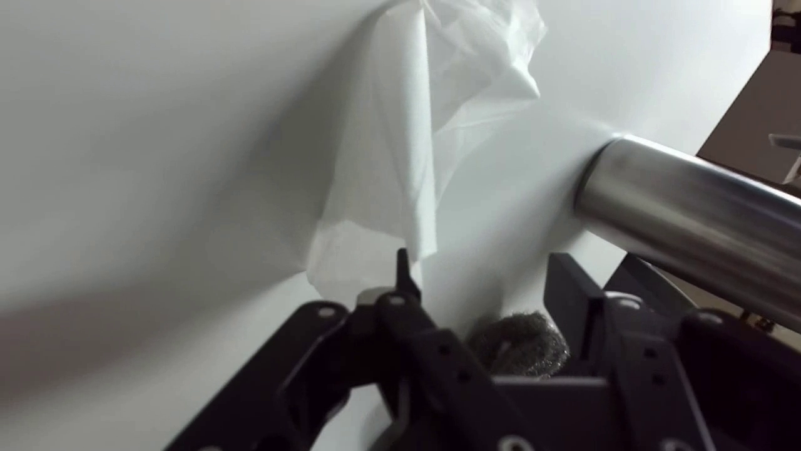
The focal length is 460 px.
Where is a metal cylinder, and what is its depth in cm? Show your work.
Location: (695, 213)
Edge pixels: (682, 274), (729, 172)
Size in pixels = √((729 − 682)² + (274 − 172)²) = 112 px
True size ≈ 8.7 cm
Depth = focal length × true size / size in pixels = 460 × 8.7 / 112 = 35.7 cm
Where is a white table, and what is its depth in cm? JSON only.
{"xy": [156, 144], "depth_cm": 17.7}
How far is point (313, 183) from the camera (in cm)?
23.0
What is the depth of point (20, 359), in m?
0.185
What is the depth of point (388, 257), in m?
0.196
